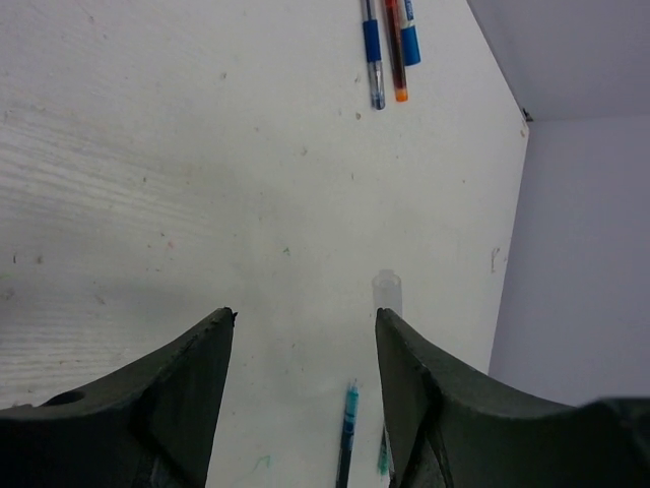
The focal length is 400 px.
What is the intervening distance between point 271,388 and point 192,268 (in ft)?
0.362

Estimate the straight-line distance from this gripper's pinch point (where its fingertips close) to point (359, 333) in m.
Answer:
0.213

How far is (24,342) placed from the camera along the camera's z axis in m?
0.155

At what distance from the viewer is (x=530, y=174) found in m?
0.775

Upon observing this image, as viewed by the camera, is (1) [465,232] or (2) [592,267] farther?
(2) [592,267]

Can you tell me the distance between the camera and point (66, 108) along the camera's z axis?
15.7 cm

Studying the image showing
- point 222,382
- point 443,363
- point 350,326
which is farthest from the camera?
point 350,326

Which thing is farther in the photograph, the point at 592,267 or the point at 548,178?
the point at 548,178

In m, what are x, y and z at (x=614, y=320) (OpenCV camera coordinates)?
(0.478, 0.124, 0.659)

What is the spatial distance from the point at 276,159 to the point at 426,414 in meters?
0.200

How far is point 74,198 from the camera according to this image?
0.535ft

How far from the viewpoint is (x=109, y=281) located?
178 millimetres

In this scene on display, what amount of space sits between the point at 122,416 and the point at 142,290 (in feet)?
0.464

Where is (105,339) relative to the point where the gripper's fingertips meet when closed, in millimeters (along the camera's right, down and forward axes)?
(-95, 18, 32)

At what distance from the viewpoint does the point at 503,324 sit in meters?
0.749

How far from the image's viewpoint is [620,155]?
69.4cm

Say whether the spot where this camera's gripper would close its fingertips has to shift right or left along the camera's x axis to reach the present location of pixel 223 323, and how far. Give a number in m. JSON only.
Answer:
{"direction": "left", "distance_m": 0.026}

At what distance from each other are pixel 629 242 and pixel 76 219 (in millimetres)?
792

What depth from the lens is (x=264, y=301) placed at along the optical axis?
0.256 metres

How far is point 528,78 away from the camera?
0.636m

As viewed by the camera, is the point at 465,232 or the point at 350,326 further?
the point at 465,232

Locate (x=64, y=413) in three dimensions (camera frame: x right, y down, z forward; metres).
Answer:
(-0.038, 0.024, 0.056)

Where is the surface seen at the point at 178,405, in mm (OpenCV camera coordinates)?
(-34, 35, 86)

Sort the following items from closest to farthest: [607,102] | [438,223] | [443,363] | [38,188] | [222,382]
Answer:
[443,363], [222,382], [38,188], [438,223], [607,102]

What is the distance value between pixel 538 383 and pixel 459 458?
770 millimetres

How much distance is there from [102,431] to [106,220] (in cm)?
14.0

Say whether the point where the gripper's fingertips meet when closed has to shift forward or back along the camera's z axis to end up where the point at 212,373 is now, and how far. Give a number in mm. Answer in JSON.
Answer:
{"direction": "back", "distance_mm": 35}
